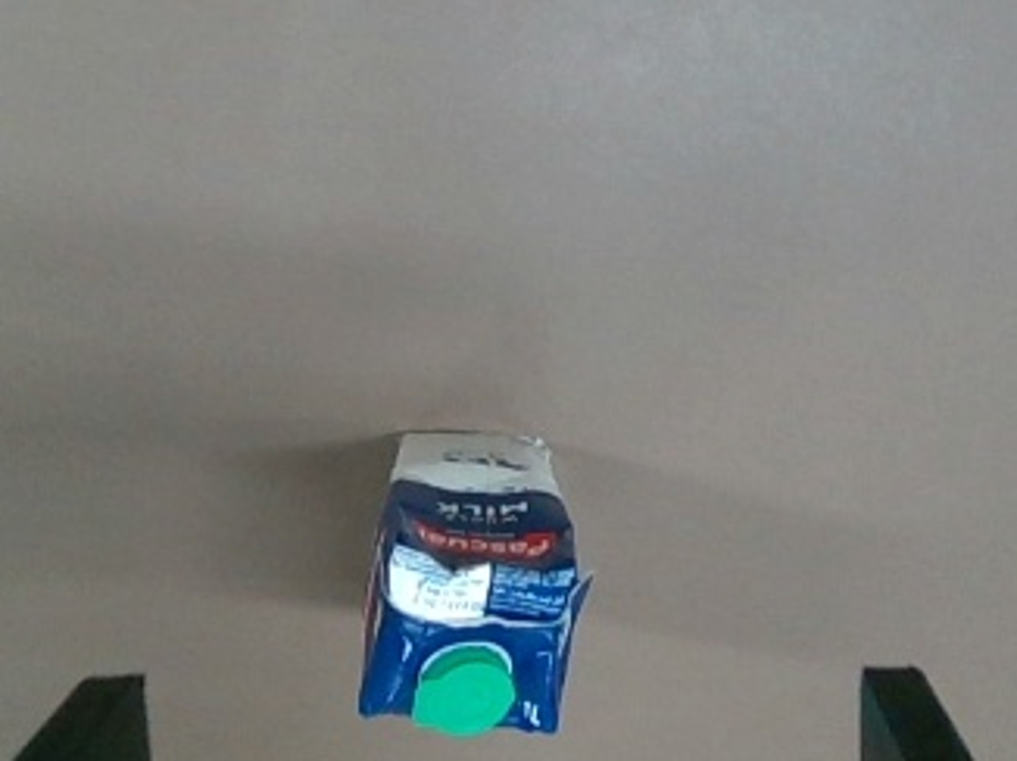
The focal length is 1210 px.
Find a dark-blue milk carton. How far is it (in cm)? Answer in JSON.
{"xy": [475, 587], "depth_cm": 41.1}
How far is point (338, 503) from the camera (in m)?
0.609
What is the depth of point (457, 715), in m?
0.409
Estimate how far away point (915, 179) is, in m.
0.609
